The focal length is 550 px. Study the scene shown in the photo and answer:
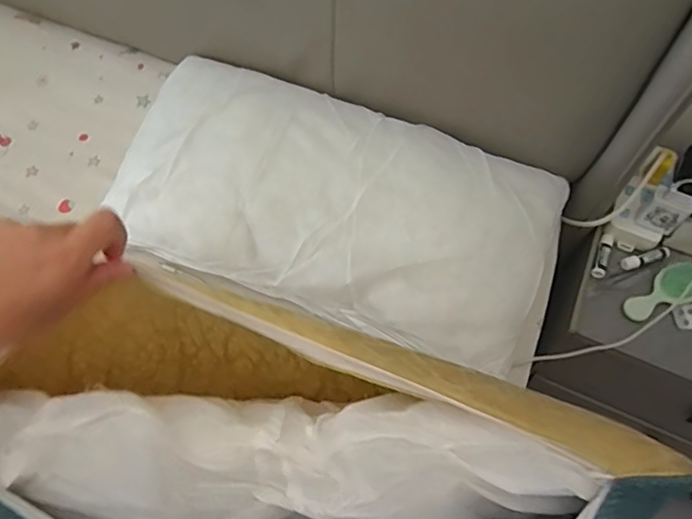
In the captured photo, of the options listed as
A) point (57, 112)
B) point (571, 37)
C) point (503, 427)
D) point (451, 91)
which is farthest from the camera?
point (57, 112)

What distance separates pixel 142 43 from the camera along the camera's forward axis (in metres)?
0.861

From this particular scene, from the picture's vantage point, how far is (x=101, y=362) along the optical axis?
409mm

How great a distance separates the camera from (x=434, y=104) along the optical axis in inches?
27.32

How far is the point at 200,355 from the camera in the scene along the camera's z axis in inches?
16.81

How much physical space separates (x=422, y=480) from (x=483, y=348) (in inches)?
11.97

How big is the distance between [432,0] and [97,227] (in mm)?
471

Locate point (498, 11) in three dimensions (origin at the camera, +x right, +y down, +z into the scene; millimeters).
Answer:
(170, -278, 611)

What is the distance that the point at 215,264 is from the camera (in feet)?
2.126

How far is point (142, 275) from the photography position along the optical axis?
367 millimetres

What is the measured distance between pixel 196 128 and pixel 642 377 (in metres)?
0.651

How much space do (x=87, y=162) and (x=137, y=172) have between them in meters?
0.148

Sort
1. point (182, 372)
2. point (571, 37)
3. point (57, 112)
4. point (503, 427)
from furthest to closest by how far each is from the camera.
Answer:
point (57, 112) > point (571, 37) > point (182, 372) > point (503, 427)

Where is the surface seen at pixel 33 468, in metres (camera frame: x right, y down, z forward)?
(-0.182, 0.122, 0.319)

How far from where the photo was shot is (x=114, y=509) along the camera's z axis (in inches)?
12.21

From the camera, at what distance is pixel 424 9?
2.046 feet

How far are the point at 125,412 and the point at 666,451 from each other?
0.317 meters

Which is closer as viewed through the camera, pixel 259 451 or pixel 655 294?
pixel 259 451

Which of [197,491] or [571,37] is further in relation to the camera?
[571,37]

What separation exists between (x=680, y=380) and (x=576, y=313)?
152 millimetres

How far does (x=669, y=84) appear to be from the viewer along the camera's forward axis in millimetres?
544

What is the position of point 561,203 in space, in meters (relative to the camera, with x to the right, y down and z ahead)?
(0.269, -0.070, 0.683)

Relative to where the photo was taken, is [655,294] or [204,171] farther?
[655,294]
